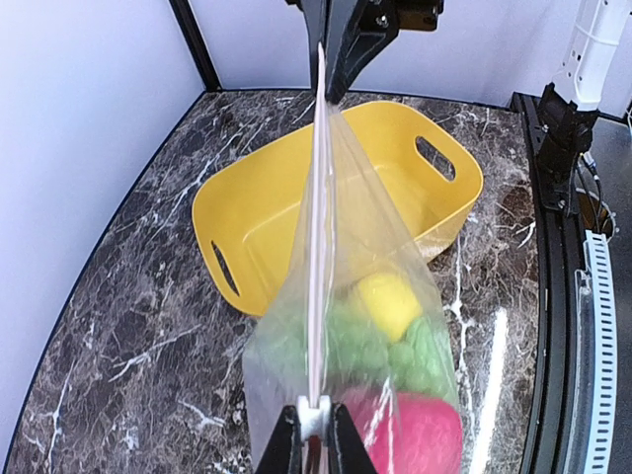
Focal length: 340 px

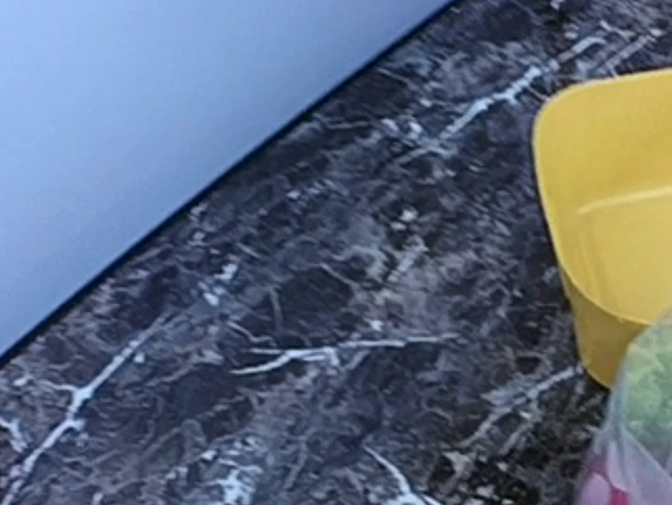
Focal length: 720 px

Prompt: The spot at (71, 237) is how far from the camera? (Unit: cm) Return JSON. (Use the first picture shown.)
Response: {"result_cm": 50.9}

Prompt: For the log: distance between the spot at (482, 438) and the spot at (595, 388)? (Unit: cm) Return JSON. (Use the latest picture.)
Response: {"result_cm": 8.4}

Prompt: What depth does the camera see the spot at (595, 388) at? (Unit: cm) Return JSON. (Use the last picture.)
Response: {"result_cm": 46.1}

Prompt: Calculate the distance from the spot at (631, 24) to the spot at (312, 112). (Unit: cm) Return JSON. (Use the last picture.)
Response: {"result_cm": 35.4}

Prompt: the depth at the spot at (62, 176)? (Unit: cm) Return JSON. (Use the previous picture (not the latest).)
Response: {"result_cm": 47.1}

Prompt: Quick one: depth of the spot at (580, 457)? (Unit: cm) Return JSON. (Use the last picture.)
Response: {"result_cm": 43.4}

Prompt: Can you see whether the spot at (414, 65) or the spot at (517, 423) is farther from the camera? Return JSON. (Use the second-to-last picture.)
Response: {"result": "spot at (414, 65)"}

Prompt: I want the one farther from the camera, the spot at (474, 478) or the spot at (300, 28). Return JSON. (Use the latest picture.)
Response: {"result": "spot at (300, 28)"}

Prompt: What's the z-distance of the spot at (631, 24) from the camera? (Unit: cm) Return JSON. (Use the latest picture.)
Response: {"result_cm": 69.5}

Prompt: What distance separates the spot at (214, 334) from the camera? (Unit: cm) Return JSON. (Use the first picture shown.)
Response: {"result_cm": 41.6}

